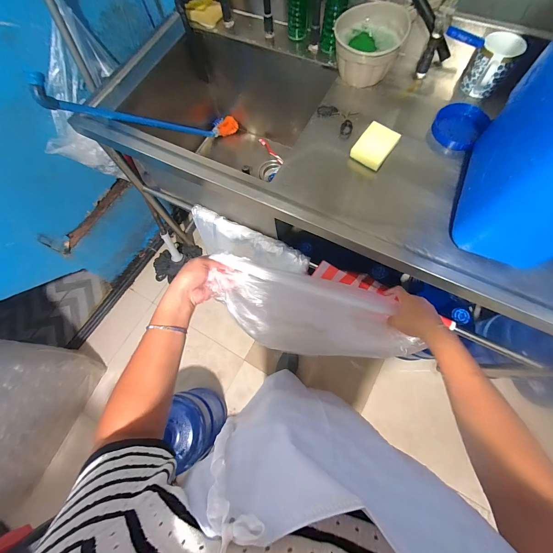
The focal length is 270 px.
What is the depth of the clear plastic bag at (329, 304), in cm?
49.2
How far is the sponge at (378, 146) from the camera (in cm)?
63.5
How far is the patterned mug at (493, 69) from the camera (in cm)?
64.2
